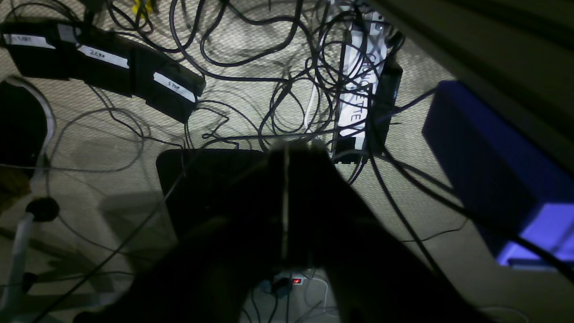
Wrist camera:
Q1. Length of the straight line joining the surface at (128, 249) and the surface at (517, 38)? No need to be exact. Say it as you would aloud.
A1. One thousand forty-seven millimetres

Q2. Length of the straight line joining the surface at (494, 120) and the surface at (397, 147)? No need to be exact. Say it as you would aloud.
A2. Five hundred ninety-three millimetres

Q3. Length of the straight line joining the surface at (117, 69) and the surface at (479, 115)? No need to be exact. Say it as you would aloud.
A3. Six hundred forty-nine millimetres

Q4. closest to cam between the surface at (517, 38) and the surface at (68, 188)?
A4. The surface at (517, 38)

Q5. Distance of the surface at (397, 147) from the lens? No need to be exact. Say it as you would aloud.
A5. Seven hundred twenty-eight millimetres

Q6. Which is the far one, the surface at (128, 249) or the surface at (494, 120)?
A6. The surface at (128, 249)

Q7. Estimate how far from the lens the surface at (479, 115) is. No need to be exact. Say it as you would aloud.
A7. One hundred sixty-four millimetres

